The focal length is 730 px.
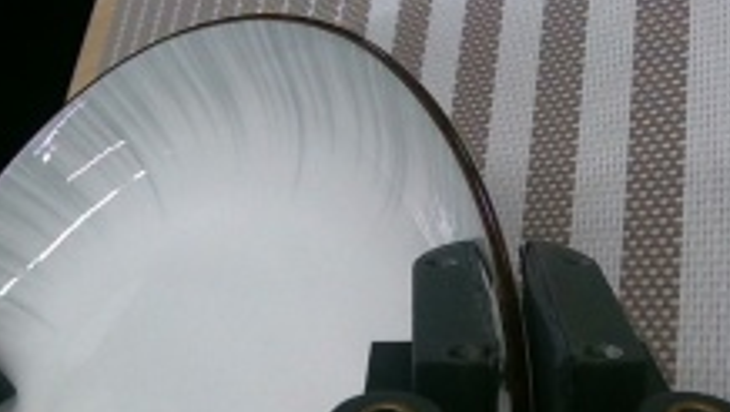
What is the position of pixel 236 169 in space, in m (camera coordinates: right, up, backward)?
(-0.030, 0.008, -0.176)

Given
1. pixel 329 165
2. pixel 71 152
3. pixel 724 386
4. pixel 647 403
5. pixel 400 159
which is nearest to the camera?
pixel 647 403

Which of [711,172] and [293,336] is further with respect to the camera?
[293,336]

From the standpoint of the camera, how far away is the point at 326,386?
14.1 centimetres

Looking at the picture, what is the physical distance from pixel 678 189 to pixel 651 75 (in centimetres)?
2.6

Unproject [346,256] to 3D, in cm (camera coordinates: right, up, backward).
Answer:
(-0.3, -1.1, -15.2)

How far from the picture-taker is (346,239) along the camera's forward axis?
0.504 ft

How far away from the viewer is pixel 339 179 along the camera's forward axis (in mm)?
158

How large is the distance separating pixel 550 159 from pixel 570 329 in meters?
0.08

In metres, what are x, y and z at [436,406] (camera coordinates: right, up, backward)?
(0.007, -0.019, -0.069)

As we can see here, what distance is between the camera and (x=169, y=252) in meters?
0.18

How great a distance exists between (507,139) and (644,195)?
37mm

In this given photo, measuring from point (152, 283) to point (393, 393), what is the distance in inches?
4.98

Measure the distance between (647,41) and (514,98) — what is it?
0.104ft

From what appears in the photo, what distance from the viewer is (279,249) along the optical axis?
6.60 inches

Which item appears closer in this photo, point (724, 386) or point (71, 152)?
point (724, 386)

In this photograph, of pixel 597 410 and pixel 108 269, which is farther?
pixel 108 269

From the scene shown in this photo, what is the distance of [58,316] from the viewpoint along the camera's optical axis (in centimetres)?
19.4

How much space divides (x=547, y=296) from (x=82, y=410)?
0.467 ft

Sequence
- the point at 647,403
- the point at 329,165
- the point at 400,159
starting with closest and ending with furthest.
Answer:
1. the point at 647,403
2. the point at 400,159
3. the point at 329,165

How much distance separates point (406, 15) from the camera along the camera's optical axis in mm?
200

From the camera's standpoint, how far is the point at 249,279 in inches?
6.67

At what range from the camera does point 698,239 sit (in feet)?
0.41
